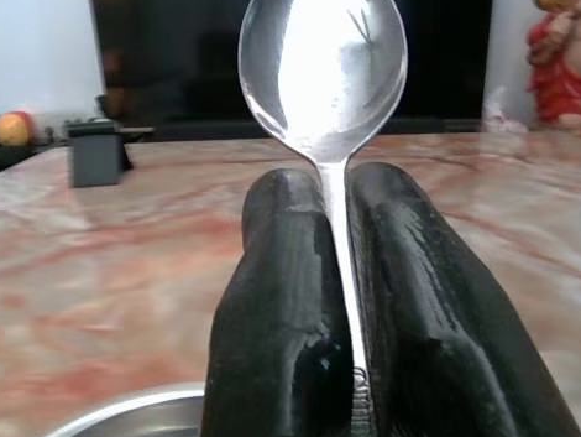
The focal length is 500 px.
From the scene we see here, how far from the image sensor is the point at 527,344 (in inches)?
2.92

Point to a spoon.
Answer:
[323,52]

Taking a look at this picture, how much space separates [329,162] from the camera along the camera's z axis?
0.114m

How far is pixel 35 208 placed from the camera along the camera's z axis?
1.940 ft

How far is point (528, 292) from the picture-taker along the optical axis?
370mm

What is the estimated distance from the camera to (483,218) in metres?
0.501

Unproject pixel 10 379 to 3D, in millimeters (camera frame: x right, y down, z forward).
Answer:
(-171, 98, 302)

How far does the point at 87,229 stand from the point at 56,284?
11.6cm

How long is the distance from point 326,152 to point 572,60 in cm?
145.3

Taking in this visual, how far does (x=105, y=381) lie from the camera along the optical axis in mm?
296

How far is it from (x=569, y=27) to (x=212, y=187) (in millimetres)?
1109

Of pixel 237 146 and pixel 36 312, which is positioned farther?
pixel 237 146

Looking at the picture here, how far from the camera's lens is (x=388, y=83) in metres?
0.117

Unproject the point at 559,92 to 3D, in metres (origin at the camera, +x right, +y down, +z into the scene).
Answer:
(0.726, -0.342, 1.355)

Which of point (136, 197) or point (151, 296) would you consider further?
point (136, 197)

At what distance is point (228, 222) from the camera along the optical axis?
1.693ft

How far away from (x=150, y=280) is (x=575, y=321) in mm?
312

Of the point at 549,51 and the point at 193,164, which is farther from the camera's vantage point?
the point at 549,51
